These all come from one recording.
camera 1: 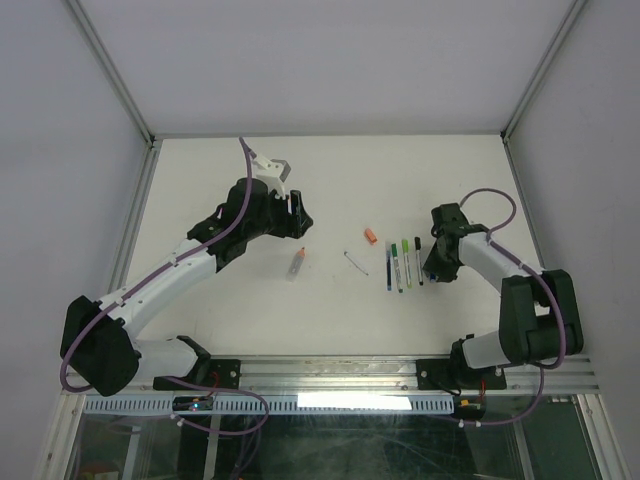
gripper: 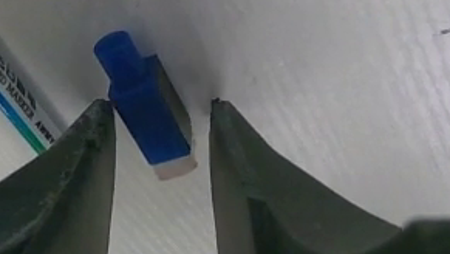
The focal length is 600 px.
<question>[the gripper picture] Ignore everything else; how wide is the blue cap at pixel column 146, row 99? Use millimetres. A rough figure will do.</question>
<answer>14mm</answer>
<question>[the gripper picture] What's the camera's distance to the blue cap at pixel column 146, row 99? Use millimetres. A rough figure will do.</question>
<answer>139mm</answer>
